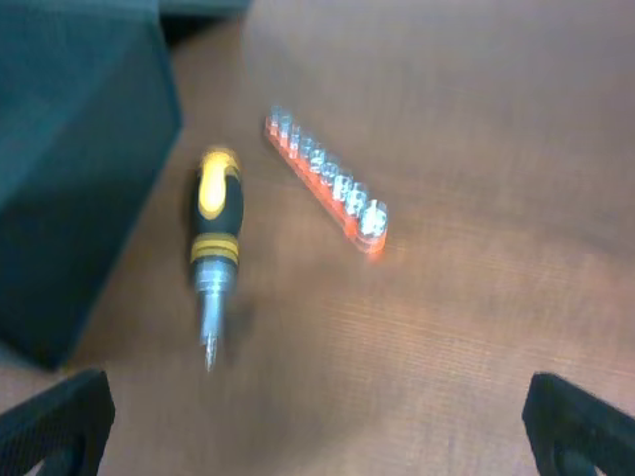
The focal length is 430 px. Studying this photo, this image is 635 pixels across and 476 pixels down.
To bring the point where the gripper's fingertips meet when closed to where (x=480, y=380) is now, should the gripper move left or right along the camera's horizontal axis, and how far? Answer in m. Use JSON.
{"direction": "right", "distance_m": 0.081}

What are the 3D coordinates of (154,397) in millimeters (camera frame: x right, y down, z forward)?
(-76, 74, 199)

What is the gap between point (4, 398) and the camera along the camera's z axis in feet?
0.641

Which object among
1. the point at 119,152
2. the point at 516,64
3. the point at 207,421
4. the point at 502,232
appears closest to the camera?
the point at 207,421

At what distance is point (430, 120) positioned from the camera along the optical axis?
12.63 inches

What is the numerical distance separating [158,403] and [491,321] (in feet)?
0.566

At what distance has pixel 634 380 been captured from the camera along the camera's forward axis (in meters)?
0.215

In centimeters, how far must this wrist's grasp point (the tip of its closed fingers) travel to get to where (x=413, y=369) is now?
13.0

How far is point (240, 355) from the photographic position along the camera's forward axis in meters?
0.212

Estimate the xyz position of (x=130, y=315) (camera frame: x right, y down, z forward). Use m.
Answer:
(-0.097, 0.040, 0.221)

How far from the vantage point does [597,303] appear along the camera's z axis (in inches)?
9.38

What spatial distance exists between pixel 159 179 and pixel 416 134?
0.181 meters

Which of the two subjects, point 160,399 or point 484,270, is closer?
point 160,399

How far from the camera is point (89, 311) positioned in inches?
8.68

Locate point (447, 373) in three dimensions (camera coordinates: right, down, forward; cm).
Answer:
(6.5, 6.7, 21.2)

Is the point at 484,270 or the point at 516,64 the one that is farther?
the point at 516,64

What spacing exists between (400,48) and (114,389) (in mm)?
340

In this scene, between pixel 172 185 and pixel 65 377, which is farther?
pixel 172 185

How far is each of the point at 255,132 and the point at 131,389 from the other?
184mm

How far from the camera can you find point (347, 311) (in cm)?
22.9

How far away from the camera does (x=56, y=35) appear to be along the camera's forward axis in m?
0.269

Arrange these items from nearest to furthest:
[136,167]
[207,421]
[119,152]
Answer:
[207,421] → [119,152] → [136,167]

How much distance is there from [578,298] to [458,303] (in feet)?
0.231

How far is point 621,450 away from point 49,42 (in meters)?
0.340

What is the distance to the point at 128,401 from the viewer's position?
0.197 metres

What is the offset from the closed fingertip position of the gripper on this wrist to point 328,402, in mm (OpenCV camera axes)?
(5, 43, 106)

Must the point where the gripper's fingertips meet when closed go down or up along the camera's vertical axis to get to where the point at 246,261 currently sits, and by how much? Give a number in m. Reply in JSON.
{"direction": "up", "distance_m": 0.021}
